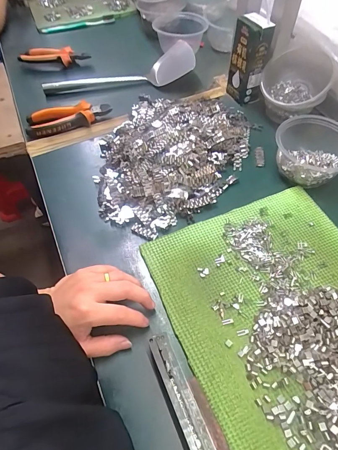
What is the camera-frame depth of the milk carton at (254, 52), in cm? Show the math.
Edges: (258, 13), (240, 104)
Real size across the view ~ 16.4 cm
Size in the image = sqrt((258 - 240)**2 + (104 - 13)**2) = 93 px
Focal length ~ 300 px
Depth = focal length * real size / size in the image = 300 * 16.4 / 93 = 52.9 cm
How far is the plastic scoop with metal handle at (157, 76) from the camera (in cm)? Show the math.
Edges: (45, 95), (191, 48)
Real size across the view ~ 31.0 cm
Size in the image = sqrt((191 - 45)**2 + (95 - 48)**2) = 153 px
Depth = focal length * real size / size in the image = 300 * 31.0 / 153 = 60.8 cm
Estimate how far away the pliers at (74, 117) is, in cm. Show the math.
Edges: (25, 129), (112, 109)
Real size across the view ~ 15.8 cm
Size in the image = sqrt((112 - 25)**2 + (129 - 109)**2) = 89 px
Depth = focal length * real size / size in the image = 300 * 15.8 / 89 = 53.3 cm
